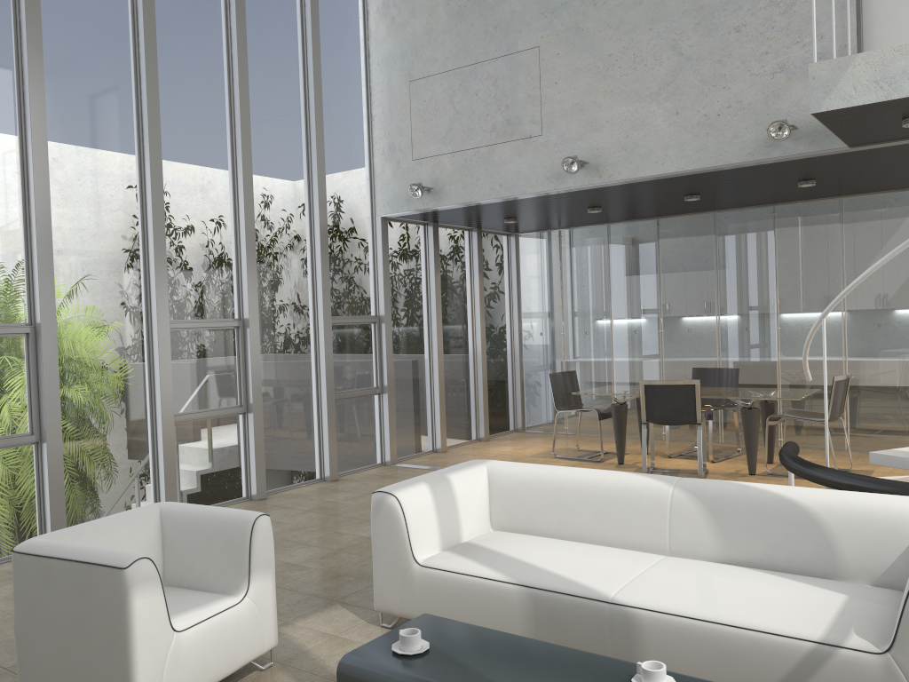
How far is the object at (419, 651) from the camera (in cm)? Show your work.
Edges: (391, 648), (429, 647)
True size ≈ 13.4 cm
Size in the image = √((429 − 391)² + (648 − 647)²) = 38 px
Focal length ≈ 790 px
Depth = focal length × true size ÷ size in the image = 790 × 13.4 ÷ 38 = 278.6 cm
